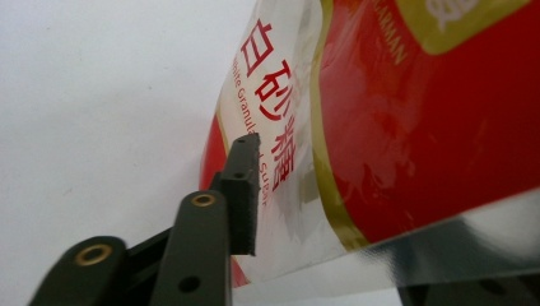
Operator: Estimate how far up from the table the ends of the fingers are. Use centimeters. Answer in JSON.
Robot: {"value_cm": 9.2}
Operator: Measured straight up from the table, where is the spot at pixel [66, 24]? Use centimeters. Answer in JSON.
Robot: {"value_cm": 0.0}
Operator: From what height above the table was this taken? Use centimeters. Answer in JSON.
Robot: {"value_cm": 18.7}
